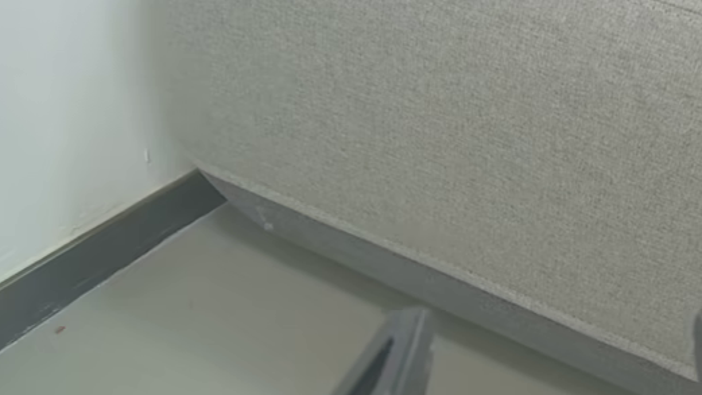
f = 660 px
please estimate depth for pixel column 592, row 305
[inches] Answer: About 15.7 inches
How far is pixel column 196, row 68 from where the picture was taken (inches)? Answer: About 21.2 inches
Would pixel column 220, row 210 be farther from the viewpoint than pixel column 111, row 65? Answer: Yes
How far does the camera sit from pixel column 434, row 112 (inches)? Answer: About 16.4 inches
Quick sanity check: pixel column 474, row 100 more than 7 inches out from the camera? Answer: Yes
